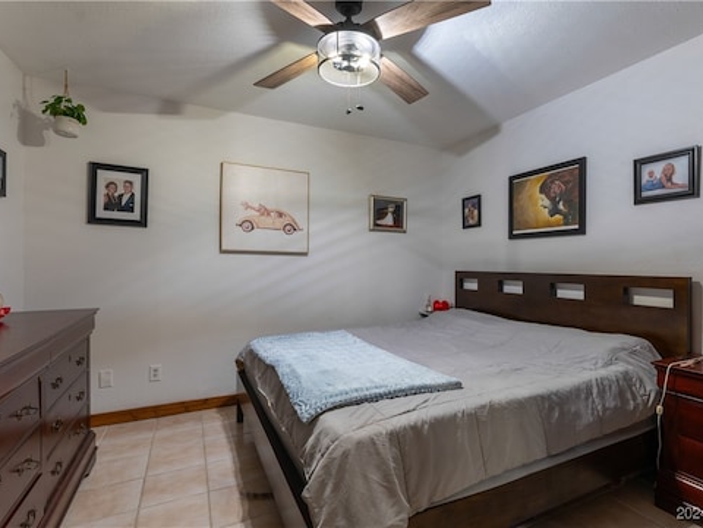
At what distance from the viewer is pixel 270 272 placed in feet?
10.9

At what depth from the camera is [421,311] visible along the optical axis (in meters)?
3.90

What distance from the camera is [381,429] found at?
47.5 inches

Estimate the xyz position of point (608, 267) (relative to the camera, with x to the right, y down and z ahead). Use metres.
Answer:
(1.80, 0.03, 2.38)

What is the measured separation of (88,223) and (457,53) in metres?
2.84

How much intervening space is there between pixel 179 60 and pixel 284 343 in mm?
1926

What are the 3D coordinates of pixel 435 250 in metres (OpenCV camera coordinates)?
(0.96, -0.15, 4.00)

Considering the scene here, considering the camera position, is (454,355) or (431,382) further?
(454,355)

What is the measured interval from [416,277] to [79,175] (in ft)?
9.80

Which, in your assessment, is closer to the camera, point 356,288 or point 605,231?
point 605,231

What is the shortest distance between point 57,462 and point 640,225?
134 inches

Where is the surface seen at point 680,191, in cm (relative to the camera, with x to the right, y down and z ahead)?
(194, -43, 197)

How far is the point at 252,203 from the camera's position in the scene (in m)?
3.26

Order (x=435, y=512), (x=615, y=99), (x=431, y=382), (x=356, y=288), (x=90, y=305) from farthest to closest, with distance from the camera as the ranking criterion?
(x=356, y=288) > (x=90, y=305) > (x=615, y=99) > (x=431, y=382) > (x=435, y=512)

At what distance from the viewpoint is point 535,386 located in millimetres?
1517

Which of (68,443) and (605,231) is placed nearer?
(68,443)

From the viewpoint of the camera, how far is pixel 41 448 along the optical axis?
1.55 meters

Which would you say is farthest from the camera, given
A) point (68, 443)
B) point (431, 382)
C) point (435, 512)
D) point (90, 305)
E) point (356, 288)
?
point (356, 288)

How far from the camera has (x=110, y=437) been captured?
263 cm

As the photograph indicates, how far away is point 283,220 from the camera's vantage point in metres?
3.36

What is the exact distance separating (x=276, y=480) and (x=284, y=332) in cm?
176

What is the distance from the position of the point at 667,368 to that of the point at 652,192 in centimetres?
111

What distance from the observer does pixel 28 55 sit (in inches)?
96.0
